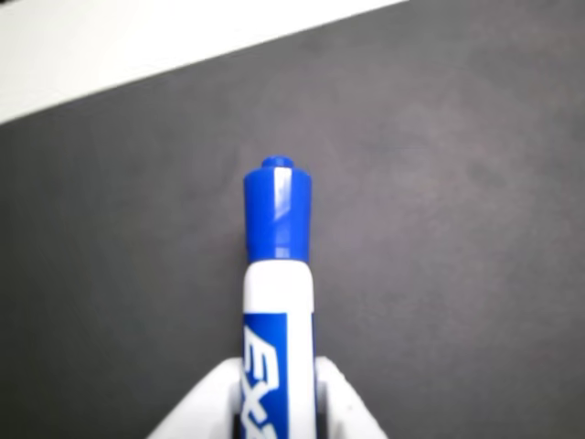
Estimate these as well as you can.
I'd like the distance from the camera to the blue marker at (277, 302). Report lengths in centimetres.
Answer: Roughly 7.0 cm.
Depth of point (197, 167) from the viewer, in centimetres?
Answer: Its depth is about 11.9 cm.
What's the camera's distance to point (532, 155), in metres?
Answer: 0.104 m.
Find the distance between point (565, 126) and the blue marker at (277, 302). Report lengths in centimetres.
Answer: 11.3 cm or so.
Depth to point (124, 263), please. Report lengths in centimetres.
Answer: The camera is 11.3 cm from point (124, 263).
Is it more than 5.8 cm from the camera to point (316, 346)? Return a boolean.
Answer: true
